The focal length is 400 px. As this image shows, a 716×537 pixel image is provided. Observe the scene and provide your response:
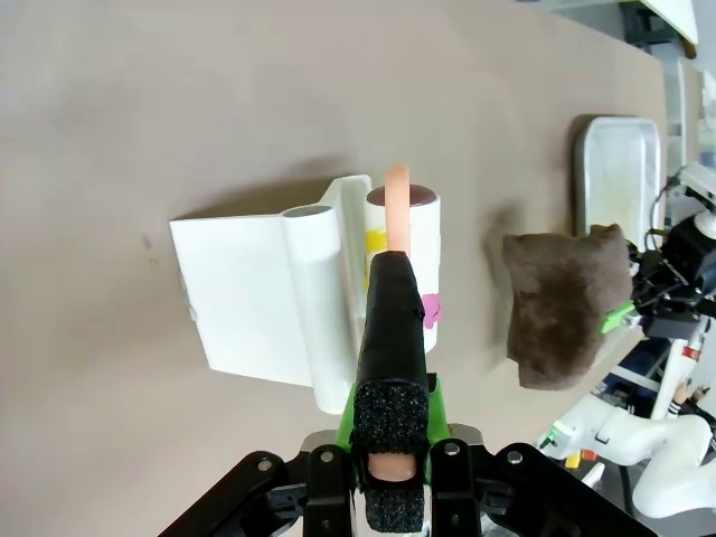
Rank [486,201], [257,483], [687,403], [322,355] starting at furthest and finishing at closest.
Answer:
[687,403], [486,201], [322,355], [257,483]

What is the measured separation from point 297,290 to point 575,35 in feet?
1.553

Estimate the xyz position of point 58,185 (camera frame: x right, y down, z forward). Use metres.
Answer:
(-0.174, -0.060, 0.177)

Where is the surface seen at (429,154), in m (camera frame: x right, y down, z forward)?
(0.051, -0.110, 0.313)

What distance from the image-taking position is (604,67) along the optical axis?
1.426 ft

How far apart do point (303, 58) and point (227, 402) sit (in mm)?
244

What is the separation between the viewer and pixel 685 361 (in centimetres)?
169.4

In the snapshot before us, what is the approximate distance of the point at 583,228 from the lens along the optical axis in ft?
1.459

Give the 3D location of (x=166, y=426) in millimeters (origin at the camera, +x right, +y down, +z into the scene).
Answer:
(-141, 96, 251)

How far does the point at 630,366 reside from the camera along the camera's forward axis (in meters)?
1.868

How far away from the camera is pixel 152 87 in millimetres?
192

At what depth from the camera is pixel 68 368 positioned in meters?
0.204

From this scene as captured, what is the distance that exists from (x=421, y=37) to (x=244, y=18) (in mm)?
143

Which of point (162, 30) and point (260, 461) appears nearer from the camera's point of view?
point (260, 461)

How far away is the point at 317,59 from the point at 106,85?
13.7 centimetres

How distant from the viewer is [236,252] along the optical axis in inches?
8.18

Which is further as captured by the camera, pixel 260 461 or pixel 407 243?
pixel 407 243

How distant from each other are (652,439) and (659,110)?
669 mm

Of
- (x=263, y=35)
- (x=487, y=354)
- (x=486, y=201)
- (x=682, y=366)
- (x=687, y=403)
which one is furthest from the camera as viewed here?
(x=687, y=403)

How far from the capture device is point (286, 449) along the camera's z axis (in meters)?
0.314

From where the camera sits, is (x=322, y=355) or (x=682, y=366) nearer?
(x=322, y=355)

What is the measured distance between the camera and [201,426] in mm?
267

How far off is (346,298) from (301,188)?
10.8cm
